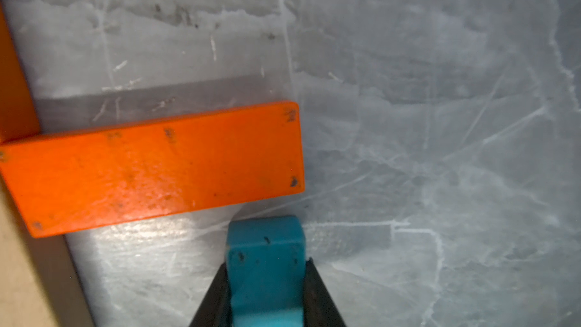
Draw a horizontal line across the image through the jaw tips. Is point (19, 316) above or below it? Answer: below
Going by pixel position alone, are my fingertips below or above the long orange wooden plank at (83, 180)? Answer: below
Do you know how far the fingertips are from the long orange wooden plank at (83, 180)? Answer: 0.077 m
